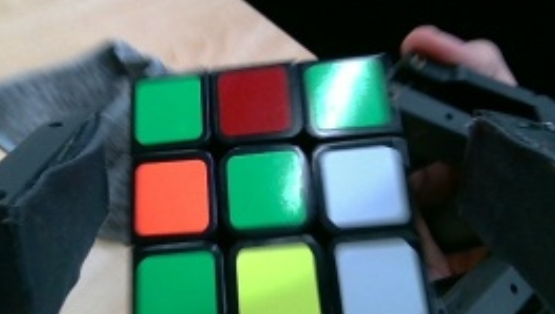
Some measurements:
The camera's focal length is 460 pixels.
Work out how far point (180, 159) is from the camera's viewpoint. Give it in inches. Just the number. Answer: 4.1
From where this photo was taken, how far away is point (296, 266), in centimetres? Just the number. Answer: 10.0
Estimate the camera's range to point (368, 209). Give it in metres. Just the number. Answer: 0.102
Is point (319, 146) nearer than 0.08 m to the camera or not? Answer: no
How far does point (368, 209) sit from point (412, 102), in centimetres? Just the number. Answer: 7.6
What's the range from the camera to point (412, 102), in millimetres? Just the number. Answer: 166
